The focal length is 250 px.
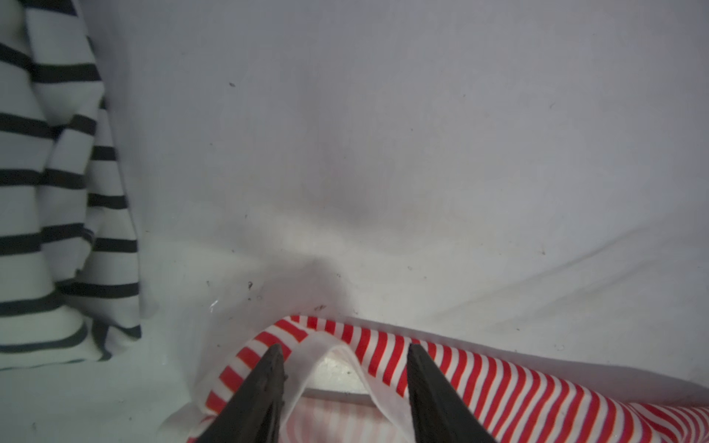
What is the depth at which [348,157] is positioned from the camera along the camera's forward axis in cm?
11.2

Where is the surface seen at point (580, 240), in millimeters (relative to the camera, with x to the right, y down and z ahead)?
(124, 11, 133)

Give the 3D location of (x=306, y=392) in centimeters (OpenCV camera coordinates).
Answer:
(-2.3, 9.0, 13.7)

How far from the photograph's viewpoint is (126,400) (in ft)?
0.417

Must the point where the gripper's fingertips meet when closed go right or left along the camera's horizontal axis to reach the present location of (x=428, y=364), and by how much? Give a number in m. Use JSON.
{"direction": "right", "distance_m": 0.027}

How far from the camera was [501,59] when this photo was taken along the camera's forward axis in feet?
0.360

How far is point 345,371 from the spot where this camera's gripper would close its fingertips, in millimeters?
50

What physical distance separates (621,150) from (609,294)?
0.076 m

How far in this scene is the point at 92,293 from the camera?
101 mm

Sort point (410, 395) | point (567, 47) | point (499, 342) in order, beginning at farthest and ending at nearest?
1. point (499, 342)
2. point (567, 47)
3. point (410, 395)

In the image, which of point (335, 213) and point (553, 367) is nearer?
point (335, 213)

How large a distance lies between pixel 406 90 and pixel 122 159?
0.123 meters

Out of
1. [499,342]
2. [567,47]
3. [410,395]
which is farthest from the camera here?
[499,342]

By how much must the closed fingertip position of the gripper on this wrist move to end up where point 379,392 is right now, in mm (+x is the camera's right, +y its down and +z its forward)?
(17, 34, 36)

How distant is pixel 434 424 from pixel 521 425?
130mm

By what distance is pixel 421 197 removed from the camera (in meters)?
0.120

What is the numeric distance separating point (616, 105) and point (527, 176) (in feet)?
0.168

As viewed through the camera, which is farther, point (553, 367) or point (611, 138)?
point (553, 367)

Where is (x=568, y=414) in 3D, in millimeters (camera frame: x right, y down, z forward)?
(131, 109, 148)

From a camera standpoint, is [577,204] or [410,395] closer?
[410,395]

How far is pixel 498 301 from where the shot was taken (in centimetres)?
13.6

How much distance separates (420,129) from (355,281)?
7.5 centimetres

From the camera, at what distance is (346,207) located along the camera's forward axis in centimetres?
11.7

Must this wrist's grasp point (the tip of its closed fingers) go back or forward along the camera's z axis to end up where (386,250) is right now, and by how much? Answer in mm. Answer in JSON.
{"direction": "forward", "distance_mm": 30}

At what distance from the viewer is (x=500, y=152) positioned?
4.67 inches

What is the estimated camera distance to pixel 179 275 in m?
0.116

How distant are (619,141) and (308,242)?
6.33 inches
